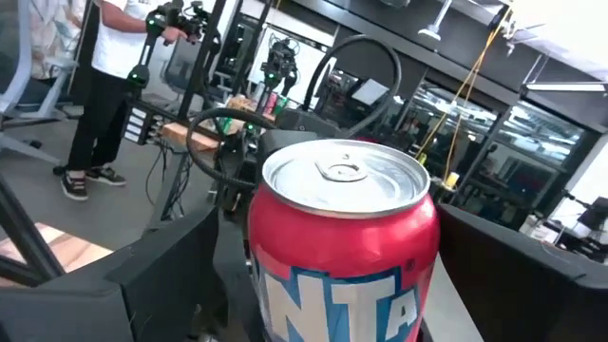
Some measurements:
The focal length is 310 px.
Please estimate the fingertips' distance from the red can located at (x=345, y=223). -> 1.1 in
